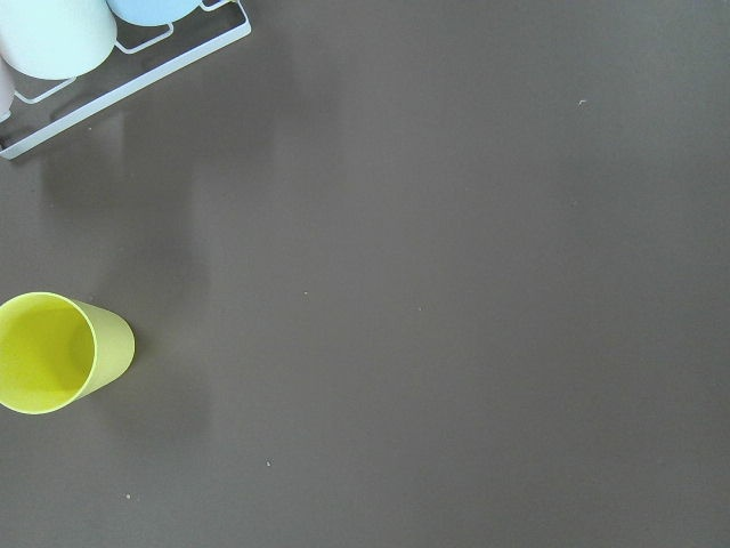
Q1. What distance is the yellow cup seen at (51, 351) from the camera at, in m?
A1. 0.381 metres.

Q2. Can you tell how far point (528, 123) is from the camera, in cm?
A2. 42.4 centimetres.

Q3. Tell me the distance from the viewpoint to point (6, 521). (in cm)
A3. 39.2 centimetres.

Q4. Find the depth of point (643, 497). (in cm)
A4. 39.7 centimetres.

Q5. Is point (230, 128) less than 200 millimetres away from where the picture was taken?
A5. No.

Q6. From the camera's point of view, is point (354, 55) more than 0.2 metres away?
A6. Yes.

